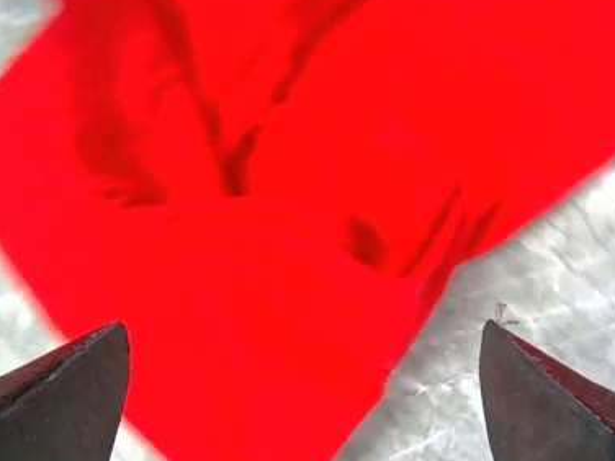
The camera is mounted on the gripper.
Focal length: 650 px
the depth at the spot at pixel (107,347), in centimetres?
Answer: 13.6
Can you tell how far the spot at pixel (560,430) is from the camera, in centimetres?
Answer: 9.6
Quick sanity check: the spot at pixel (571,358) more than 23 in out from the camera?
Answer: No.
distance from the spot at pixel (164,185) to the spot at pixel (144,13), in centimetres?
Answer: 7.2
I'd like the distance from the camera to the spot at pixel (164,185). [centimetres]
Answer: 28.4
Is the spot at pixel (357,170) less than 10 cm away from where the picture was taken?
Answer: No.
